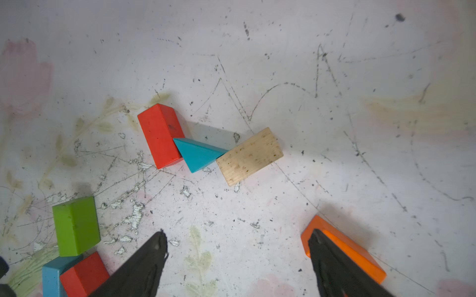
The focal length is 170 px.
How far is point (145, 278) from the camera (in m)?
0.077
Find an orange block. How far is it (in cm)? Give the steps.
Location: (161, 127)
Endpoints: (153, 106), (174, 163)
Apparent size = √((174 − 153)² + (163 − 106)²) = 61 px
Physical size ≈ 6.1 cm
Depth = focal length × physical size / apparent size = 170 × 6.1 / 61 = 17.0 cm
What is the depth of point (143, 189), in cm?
21.7
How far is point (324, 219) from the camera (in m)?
0.176
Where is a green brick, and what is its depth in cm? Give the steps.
Location: (75, 217)
Endpoints: (72, 200), (81, 253)
Apparent size = √((81 − 72)² + (253 − 200)²) = 54 px
Physical size ≈ 6.3 cm
Depth = focal length × physical size / apparent size = 170 × 6.3 / 54 = 19.8 cm
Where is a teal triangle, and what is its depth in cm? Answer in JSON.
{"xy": [199, 154], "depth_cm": 16.8}
